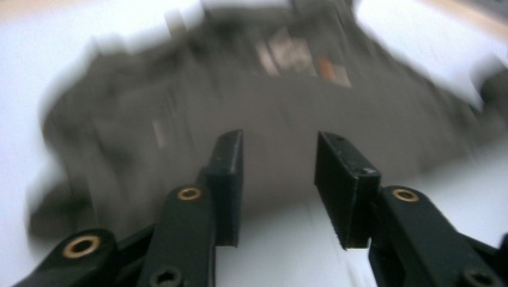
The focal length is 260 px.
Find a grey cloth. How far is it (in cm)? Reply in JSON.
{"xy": [277, 73], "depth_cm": 23.3}
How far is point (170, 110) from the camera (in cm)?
19.5
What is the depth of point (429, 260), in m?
0.049
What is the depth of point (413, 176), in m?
0.192
